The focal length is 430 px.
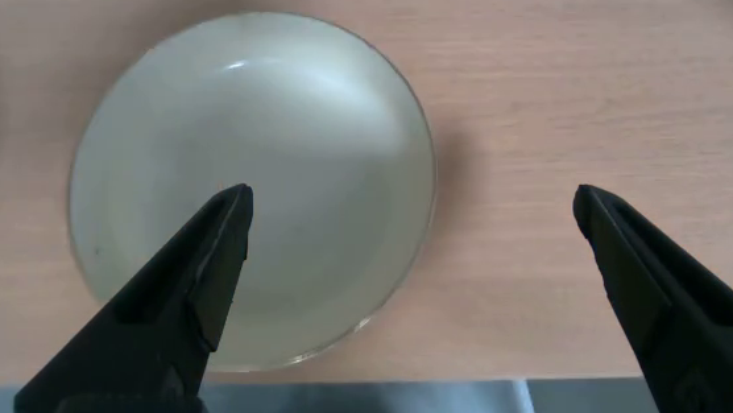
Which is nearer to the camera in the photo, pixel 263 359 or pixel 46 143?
pixel 263 359

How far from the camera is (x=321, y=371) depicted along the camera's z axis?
0.191m

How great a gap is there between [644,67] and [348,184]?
172mm

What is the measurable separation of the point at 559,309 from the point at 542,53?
0.139 m

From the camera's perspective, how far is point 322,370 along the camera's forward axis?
0.192 metres

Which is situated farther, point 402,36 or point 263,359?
point 402,36

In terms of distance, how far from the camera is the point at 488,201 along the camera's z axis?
0.211 metres

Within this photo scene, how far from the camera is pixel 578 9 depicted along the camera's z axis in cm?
24.1

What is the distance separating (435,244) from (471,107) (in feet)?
0.254

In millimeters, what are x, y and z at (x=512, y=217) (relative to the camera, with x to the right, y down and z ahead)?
(71, 5, 207)

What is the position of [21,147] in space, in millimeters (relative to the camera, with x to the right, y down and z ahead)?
(-189, -33, 243)

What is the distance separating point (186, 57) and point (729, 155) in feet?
0.897

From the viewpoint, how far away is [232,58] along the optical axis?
213mm

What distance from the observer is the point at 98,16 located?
0.882 feet

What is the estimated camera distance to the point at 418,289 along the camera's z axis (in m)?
0.201

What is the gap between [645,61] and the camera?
22.7cm

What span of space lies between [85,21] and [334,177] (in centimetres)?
19.4

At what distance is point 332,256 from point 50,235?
145 millimetres

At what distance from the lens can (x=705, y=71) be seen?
0.726ft

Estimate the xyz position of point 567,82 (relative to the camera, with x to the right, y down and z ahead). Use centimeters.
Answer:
(10.9, -6.7, 22.7)

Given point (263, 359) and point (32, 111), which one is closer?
point (263, 359)
